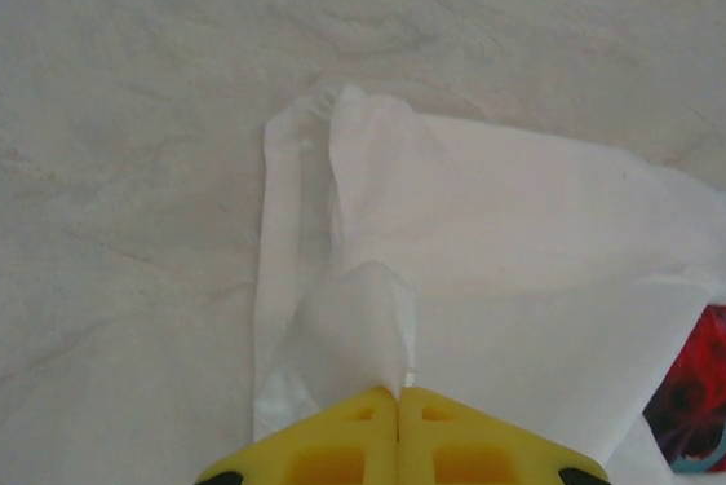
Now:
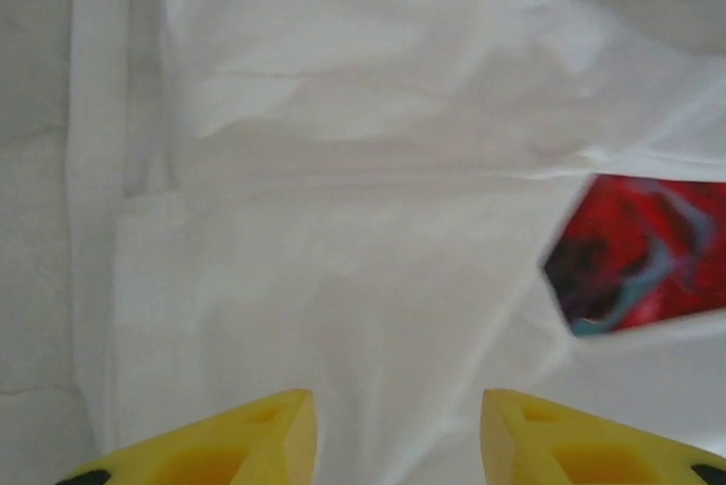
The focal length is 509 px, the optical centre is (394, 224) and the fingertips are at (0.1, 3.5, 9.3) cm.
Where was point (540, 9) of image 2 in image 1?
[630, 176]
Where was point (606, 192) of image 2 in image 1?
[696, 334]
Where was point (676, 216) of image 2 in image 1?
out of view
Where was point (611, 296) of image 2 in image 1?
[711, 436]
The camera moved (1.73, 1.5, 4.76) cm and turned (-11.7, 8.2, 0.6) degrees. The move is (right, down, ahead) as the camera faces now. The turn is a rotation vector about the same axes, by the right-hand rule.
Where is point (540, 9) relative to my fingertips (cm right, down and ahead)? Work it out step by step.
In image 1: (630, 176)
Lens distortion: small
Without the rotation = (630, 176) rotated by (11.7, -8.2, -0.6) degrees = (553, 71)
Disparity in y = 71 - 9 = 62 px
Pixels from centre = 71 - 224 = -153 px
Depth = (focal length · move down - pixels from centre · move ahead) / disparity = (509 · 1.5 - (-153) · 4.76) / 62 = (763.5 - (-728.28)) / 62 = 1491.78 / 62 = 24.1 cm
Right of the camera = (x - centre x) · depth / focal length = (540 - 394) · 24.1 / 509 = 6.9 cm
Down from the camera = (y - centre y) · depth / focal length = (9 - 224) · 24.1 / 509 = -10.2 cm
Offset = (right, down, depth) - fingertips = (6.9, -10.2, 24.1) - (0.1, 3.5, 9.3) = (6.8, -13.7, 14.8) cm
Would closing now pinch that exact spot? no
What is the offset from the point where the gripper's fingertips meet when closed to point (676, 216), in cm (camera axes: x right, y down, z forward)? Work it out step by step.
In image 1: out of view, so can't triangulate
Depth ≈ 26.4 cm
Right of the camera ≈ 14.8 cm
Down from the camera ≈ -0.4 cm
Offset = (right, down, depth) - fingertips = (14.8, -0.4, 26.4) - (0.1, 3.5, 9.3) = (14.7, -3.9, 17.1) cm
Would closing now pinch that exact spot? no
